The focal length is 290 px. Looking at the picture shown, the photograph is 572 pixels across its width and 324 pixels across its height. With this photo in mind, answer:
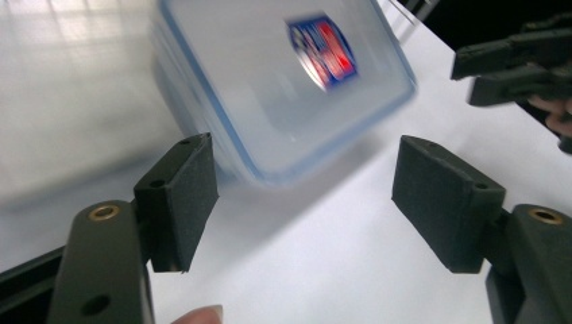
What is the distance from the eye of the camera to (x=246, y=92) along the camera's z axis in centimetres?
15.7

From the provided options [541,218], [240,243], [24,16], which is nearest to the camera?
[541,218]

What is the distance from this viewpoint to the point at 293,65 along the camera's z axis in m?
0.178

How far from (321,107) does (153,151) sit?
119 millimetres

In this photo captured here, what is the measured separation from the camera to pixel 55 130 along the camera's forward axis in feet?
0.585

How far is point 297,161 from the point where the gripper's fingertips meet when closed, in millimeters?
58

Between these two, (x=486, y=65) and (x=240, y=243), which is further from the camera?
(x=486, y=65)

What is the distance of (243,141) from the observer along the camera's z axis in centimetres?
15.0

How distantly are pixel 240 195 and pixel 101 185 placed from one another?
0.287 feet

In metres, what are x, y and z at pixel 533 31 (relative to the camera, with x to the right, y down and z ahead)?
(0.199, -0.105, 0.234)

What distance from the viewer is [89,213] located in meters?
0.071

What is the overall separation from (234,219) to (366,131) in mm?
108

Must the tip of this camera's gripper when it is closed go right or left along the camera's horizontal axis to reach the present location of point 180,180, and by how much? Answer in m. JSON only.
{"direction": "left", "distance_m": 0.033}

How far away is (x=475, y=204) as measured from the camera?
74 mm

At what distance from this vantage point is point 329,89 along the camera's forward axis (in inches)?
7.48

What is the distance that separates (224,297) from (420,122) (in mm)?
295

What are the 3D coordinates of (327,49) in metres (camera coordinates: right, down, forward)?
(0.028, -0.076, 0.197)

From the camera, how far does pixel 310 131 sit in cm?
17.5

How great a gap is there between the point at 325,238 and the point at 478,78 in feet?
0.501

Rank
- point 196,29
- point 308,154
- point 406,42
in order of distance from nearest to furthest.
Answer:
point 196,29
point 308,154
point 406,42

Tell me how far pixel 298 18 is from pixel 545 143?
0.478 m

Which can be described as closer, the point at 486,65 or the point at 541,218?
the point at 541,218

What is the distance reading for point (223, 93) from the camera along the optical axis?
149 millimetres

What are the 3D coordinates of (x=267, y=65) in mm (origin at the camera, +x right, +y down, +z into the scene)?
(-11, -56, 168)

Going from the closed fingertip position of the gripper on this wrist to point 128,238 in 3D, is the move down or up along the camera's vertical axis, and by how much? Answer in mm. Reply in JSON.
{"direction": "down", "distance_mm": 21}

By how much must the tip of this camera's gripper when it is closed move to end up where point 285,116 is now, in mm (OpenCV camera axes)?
(-5, -21, 60)
